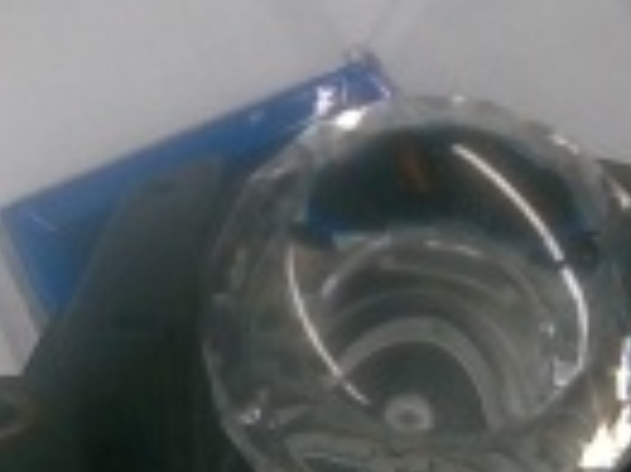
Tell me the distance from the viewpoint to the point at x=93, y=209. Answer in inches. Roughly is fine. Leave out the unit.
8

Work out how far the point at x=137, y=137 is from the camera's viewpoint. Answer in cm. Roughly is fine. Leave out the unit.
23

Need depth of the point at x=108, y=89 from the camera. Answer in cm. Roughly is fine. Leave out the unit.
24

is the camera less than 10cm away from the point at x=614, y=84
nope

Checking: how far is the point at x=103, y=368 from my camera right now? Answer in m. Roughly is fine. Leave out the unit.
0.08

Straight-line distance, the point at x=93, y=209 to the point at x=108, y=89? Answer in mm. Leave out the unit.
43

